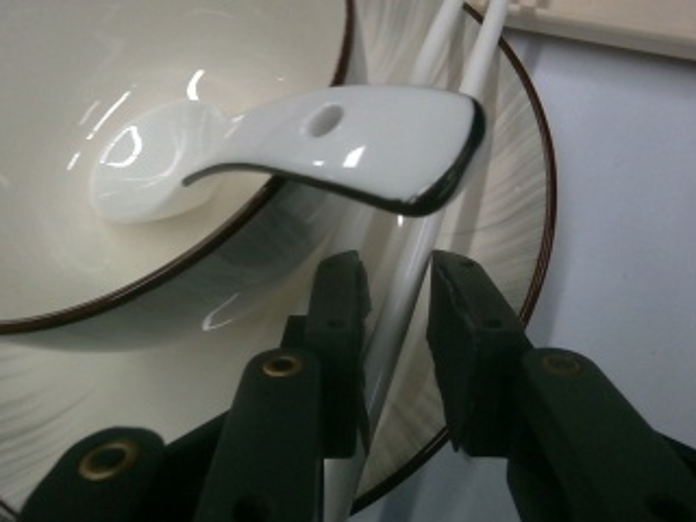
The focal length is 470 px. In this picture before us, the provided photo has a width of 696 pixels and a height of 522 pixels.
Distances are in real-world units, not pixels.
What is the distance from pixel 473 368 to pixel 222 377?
0.089 metres

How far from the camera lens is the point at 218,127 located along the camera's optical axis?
135 mm

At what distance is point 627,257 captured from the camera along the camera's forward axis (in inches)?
5.20

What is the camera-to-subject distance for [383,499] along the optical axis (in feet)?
0.405

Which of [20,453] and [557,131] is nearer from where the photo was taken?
[20,453]

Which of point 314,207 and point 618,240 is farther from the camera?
point 618,240

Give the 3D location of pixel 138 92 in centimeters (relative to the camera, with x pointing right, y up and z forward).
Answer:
(-6.2, 5.0, 13.9)

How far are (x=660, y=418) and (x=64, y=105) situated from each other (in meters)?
0.180

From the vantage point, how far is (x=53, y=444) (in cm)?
13.1

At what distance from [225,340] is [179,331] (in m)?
0.051

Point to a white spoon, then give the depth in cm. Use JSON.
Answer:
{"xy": [325, 135], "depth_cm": 6.4}

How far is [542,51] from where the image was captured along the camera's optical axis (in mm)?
163

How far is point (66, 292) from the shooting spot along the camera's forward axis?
121 mm

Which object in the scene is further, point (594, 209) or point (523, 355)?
point (594, 209)

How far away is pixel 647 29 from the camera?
147 millimetres

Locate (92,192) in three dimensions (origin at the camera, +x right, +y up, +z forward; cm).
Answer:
(-7.4, 2.0, 13.7)

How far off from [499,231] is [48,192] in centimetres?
12.4

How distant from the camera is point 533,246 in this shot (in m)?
0.107
